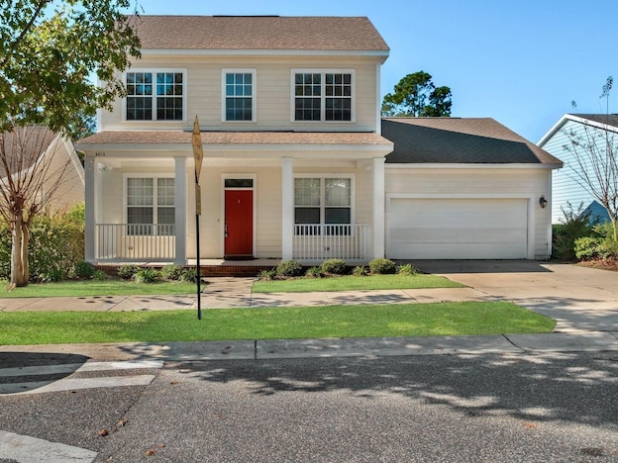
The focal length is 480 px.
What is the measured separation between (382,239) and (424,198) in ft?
10.7

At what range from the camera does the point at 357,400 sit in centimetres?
450

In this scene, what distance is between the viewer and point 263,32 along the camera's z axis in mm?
16088

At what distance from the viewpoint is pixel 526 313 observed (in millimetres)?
8070

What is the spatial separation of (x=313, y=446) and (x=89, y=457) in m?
1.58

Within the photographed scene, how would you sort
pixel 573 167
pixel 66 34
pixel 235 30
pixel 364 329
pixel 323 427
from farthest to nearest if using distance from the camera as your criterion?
pixel 573 167 > pixel 235 30 > pixel 66 34 > pixel 364 329 > pixel 323 427

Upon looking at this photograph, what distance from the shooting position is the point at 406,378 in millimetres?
5145

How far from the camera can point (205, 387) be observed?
16.2 ft

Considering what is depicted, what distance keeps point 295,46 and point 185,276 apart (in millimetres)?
7901

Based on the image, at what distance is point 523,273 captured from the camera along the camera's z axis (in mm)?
13227

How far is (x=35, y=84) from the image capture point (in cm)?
770

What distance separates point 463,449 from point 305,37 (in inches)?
574

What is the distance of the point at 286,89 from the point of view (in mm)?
15161

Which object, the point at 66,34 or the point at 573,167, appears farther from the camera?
the point at 573,167

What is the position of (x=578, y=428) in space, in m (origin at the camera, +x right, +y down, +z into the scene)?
(2.11, 1.54, 3.79)

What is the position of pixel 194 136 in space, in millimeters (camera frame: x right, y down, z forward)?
(-1749, -1461, 7399)

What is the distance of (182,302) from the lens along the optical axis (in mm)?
9412

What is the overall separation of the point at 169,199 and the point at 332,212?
5168 millimetres

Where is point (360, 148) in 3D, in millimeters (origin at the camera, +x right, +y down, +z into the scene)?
(1396, -2265, 13271)

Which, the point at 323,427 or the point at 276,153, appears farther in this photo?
the point at 276,153

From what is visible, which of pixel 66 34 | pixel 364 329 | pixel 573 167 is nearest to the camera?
pixel 364 329

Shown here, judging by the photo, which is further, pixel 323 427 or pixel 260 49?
pixel 260 49

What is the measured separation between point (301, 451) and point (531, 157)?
1561 centimetres
